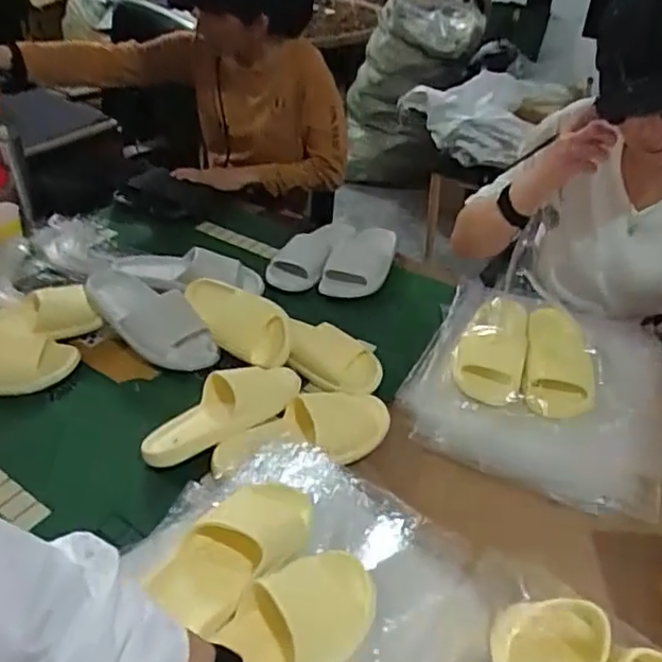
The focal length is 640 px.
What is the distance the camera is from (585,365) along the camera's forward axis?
90.5cm

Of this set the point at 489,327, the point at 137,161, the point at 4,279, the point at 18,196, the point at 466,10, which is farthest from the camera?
the point at 466,10

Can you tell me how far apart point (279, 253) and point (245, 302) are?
24.1 cm

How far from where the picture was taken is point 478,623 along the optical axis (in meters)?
0.641

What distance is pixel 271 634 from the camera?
0.611m

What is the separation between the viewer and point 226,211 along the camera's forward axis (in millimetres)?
1322

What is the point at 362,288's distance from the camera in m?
1.109

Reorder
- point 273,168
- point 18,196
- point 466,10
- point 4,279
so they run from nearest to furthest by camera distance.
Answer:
point 4,279
point 18,196
point 273,168
point 466,10

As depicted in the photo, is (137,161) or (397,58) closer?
(137,161)

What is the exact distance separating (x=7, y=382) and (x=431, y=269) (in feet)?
2.410

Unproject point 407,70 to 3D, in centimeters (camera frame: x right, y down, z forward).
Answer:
(30.2, -102.2, 249.4)

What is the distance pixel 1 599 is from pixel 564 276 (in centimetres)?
98.7

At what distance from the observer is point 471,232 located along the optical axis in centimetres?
116.1

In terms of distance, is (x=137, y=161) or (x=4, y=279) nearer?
(x=4, y=279)

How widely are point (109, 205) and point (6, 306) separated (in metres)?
0.376

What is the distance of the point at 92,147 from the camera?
1.564m

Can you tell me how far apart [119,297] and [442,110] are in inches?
54.42

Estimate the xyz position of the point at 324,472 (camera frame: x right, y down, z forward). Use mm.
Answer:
(-8, 168, 756)

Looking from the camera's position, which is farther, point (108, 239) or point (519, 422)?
point (108, 239)

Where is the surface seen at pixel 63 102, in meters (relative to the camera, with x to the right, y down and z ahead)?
(-0.609, -0.520, 1.447)

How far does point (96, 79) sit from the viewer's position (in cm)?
134.5

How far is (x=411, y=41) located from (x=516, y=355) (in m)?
1.835

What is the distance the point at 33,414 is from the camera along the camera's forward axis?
2.987 ft
